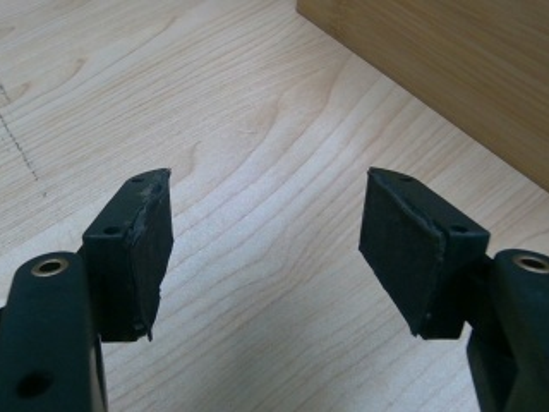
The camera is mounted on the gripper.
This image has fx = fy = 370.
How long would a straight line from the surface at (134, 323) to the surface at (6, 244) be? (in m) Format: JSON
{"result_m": 0.110}
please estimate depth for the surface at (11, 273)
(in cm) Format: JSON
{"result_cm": 14.2}
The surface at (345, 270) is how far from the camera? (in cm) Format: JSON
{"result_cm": 15.1}
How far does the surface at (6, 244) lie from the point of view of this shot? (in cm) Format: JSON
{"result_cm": 14.8}
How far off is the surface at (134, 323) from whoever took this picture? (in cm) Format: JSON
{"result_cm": 7.8}
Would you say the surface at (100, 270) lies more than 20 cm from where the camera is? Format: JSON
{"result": false}
